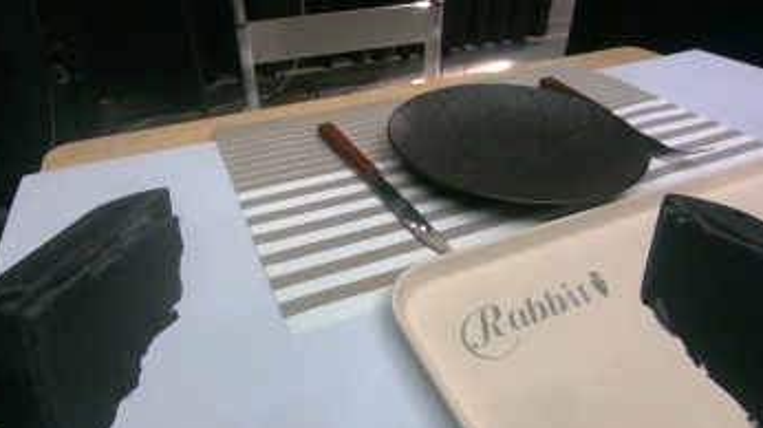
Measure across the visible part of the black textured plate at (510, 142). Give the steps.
True span ~ 20.3 cm
Edges: (388, 127), (648, 160)
Span in pixels = sqrt((648 - 388)**2 + (160 - 127)**2) = 262 px
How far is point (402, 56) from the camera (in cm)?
247.2
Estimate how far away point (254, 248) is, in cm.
31.6
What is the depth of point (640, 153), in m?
0.369
